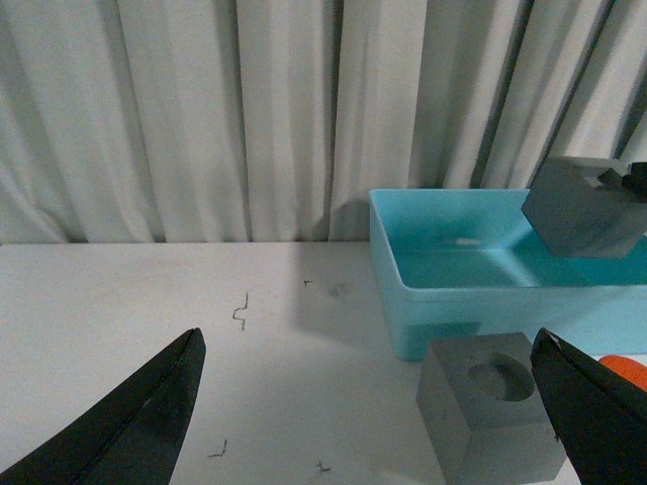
Operator: What is the depth value of the surface at column 251, row 415?
Robot: The depth is 37.3cm.
Operator: What is the distance between the camera and the surface at column 545, row 311?
Robot: I'd say 39.0cm.
Operator: What distance separates the surface at column 516, row 371 from the camera?
Robot: About 32.5cm.
